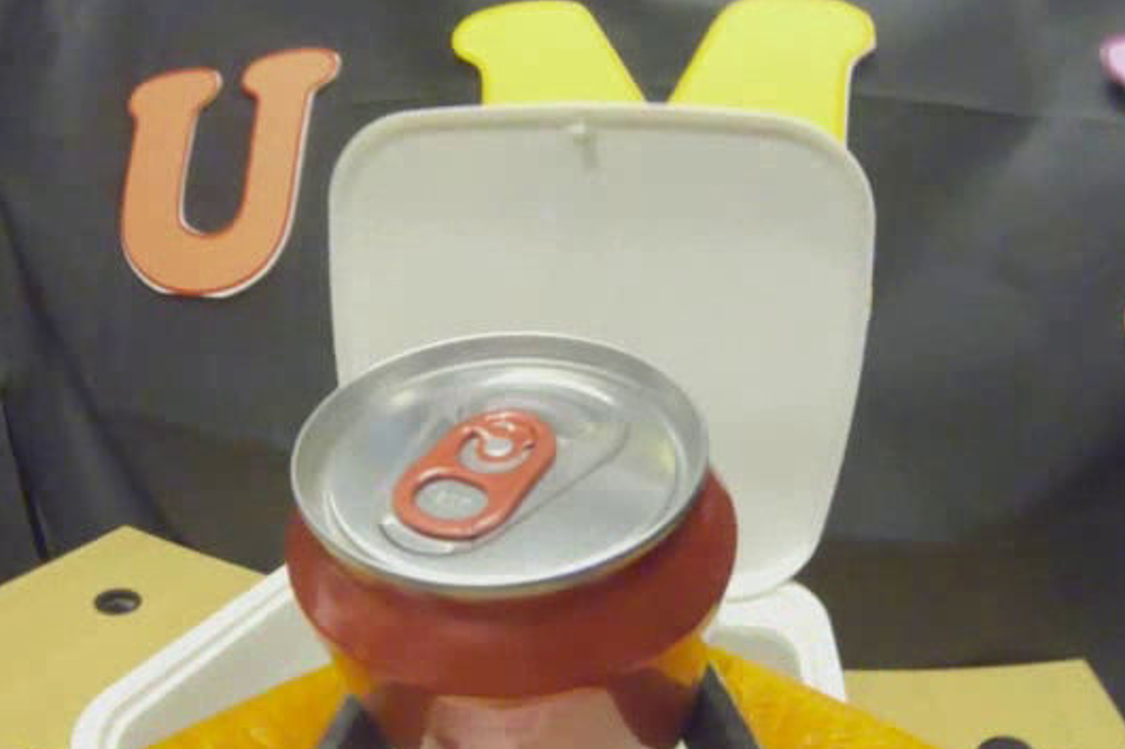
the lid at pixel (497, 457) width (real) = 5 cm
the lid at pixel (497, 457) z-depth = 9 cm
